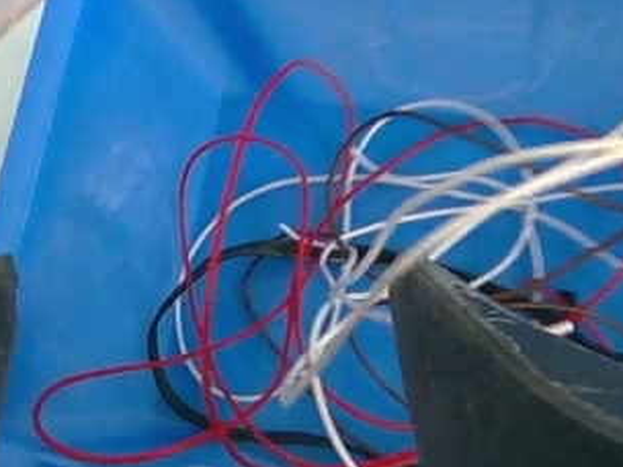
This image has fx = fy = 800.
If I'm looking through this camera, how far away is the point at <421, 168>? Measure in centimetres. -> 28.8
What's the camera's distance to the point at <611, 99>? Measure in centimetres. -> 25.7
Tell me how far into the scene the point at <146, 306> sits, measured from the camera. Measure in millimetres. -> 273
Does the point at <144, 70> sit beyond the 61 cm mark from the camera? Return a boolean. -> False
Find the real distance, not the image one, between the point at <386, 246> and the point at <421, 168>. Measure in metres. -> 0.031
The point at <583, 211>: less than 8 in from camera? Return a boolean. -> False
